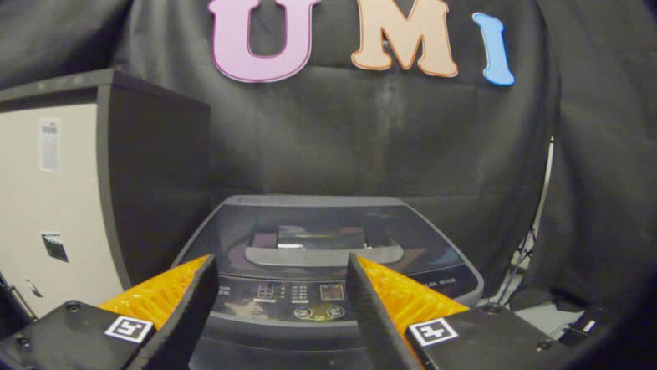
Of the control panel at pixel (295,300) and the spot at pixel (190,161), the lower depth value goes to the control panel at pixel (295,300).
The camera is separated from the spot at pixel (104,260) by 194 millimetres.
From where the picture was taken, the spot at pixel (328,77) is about 623 millimetres away.
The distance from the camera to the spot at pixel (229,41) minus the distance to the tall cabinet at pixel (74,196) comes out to 401 millimetres.
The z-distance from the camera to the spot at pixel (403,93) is 663 millimetres.
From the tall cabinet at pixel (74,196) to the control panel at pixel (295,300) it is 247 millimetres.
